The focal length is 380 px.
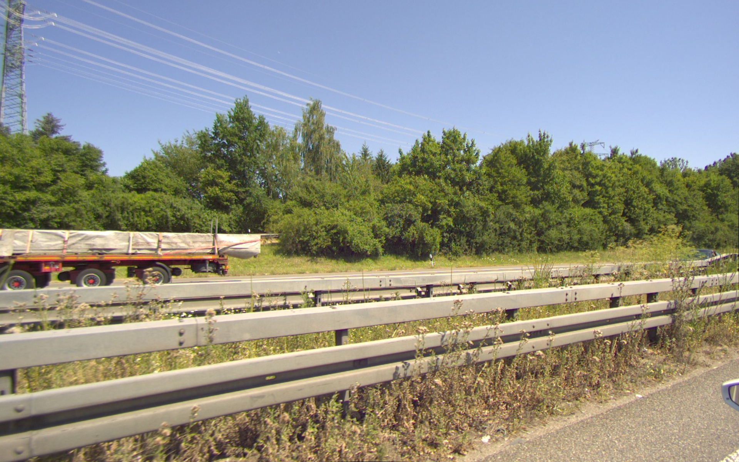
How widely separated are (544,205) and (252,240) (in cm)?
3402

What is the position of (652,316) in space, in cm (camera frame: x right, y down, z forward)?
(371, 105, 502)

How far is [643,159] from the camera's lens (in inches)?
2401

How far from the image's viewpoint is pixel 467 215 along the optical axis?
35.3 m

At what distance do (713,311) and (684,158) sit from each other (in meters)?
94.2

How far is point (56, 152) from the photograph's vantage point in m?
35.3

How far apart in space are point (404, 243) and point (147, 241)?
22252 millimetres

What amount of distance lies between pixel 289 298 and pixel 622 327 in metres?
4.17

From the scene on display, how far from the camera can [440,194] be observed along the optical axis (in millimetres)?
33934

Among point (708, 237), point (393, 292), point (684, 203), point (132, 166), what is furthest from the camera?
point (708, 237)

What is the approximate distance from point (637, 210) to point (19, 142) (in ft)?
230

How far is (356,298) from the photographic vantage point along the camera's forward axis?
19.5ft

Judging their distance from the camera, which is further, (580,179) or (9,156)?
(580,179)

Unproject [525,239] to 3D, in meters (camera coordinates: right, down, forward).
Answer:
(16.01, 0.56, 39.59)

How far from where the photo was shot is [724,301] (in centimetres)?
620

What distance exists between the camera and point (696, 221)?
60.2 meters

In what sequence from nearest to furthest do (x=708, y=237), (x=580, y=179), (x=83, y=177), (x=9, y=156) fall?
1. (x=9, y=156)
2. (x=83, y=177)
3. (x=580, y=179)
4. (x=708, y=237)

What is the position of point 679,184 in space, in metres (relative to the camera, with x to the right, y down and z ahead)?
(56.43, -8.75, 69.48)

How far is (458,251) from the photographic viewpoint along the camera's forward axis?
114 ft

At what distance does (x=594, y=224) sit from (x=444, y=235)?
23751 millimetres

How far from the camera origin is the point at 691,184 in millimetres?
71864

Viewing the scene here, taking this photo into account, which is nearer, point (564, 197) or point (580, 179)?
point (564, 197)

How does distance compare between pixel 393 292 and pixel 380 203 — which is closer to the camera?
pixel 393 292
